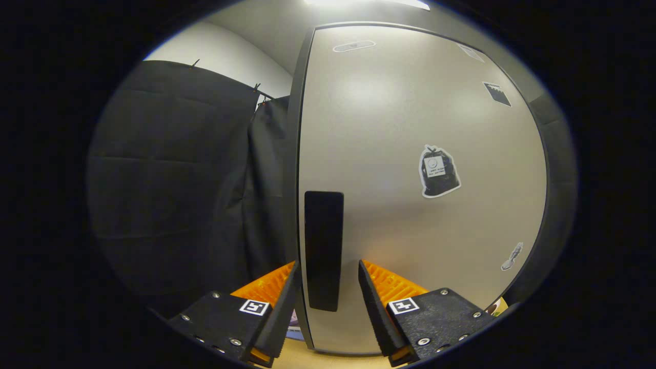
point 380,259 distance to camera: 143 mm
point 254,268 distance from lens: 554 mm
pixel of the closed cabinet door: 420,215
